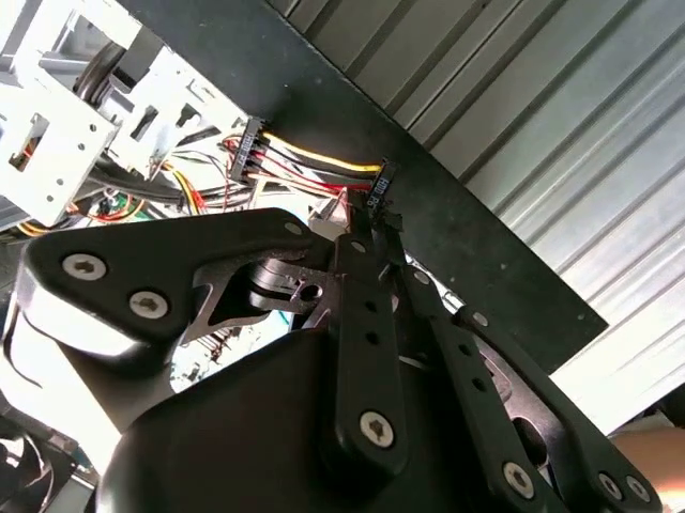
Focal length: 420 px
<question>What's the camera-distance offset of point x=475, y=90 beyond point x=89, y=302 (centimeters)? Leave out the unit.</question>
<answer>24.9</answer>
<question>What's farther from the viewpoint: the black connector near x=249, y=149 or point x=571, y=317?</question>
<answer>point x=571, y=317</answer>
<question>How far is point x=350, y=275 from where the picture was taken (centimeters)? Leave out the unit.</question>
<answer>10.5</answer>
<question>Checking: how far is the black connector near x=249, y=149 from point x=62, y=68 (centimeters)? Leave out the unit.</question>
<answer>9.2</answer>
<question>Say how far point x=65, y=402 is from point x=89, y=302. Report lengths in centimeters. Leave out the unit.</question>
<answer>1.9</answer>
